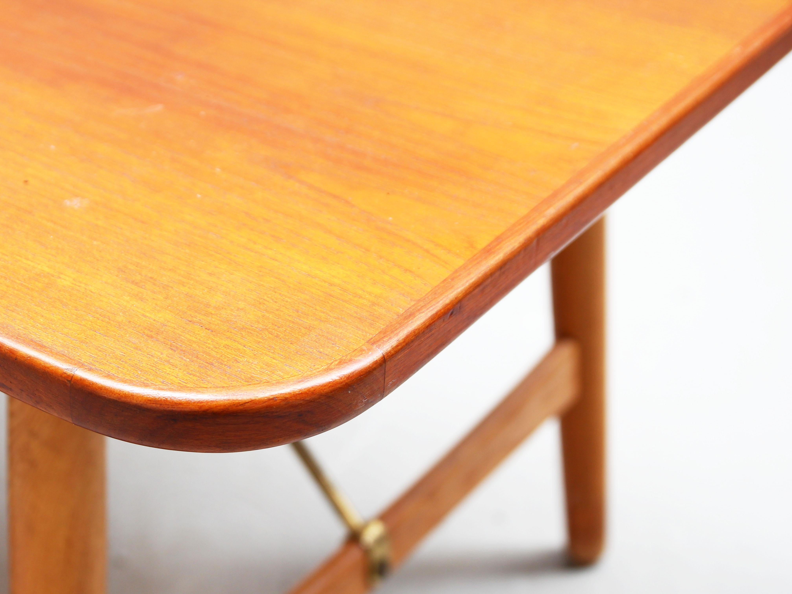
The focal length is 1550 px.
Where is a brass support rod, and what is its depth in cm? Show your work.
Pixel: (352, 518)
Edges: (297, 442), (388, 573)
Size in the image = sqrt((388 - 297)^2 + (573 - 442)^2) = 160 px
Actual size: about 13.3 cm
Distance = focal length * actual size / size in the image = 1550 * 13.3 / 160 = 128.8 cm
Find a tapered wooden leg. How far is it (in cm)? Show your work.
Pixel: (591, 401)
Edges: (585, 233), (588, 563)
Size in the image = sqrt((588 - 585)^2 + (563 - 233)^2) = 330 px
Actual size: about 30.0 cm
Distance = focal length * actual size / size in the image = 1550 * 30.0 / 330 = 140.9 cm
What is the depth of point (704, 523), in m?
1.54
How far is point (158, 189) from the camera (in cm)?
91.8
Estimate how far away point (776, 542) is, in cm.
150.8
